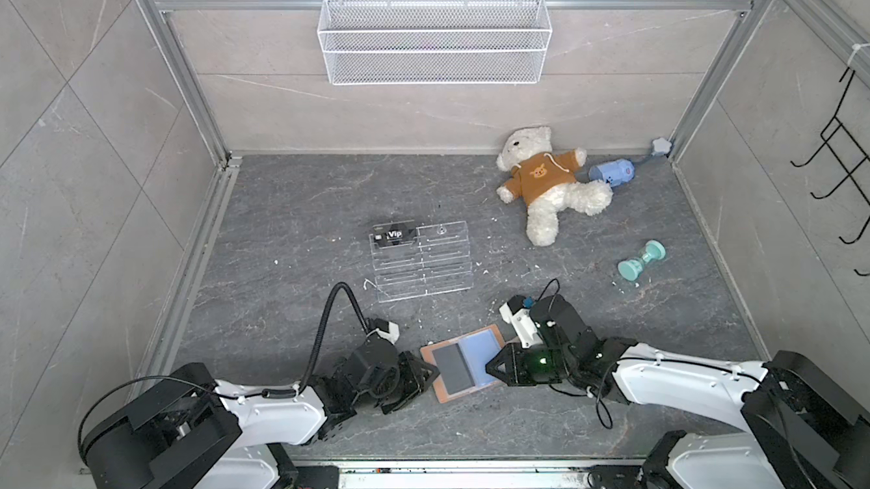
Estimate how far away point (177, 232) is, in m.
1.061
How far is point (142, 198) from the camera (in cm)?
93.8
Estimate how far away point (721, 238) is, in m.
1.113
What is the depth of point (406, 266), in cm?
100.7
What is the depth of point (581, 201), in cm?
100.2
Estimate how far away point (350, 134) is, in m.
1.233
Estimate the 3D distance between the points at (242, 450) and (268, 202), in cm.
64.1
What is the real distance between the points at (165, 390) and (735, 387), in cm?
57.4
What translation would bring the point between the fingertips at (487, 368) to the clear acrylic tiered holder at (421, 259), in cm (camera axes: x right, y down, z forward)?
-12.0, -18.2, 11.3
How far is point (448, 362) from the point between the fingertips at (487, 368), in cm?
7.2
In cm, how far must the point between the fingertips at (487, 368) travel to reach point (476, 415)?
8.1
